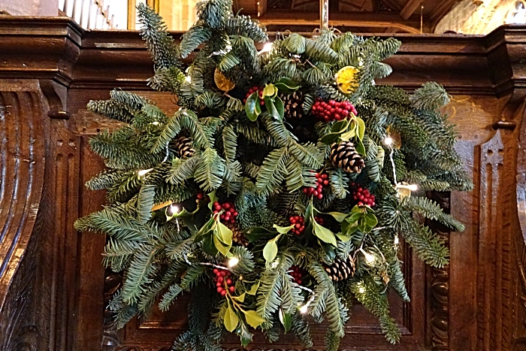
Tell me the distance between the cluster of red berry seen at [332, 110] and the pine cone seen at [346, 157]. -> Just about 9.2cm.
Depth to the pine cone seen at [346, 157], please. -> It's 92.4cm away.
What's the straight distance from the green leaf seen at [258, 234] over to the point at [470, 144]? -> My estimate is 53.2cm.
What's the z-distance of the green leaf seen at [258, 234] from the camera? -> Its depth is about 98.0cm.
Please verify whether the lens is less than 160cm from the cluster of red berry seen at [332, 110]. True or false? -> True
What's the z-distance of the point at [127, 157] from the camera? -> Close to 99.8cm.
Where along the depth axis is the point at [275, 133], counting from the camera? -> 96.0cm or so.
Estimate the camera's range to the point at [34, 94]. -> I'd say 115.2cm.
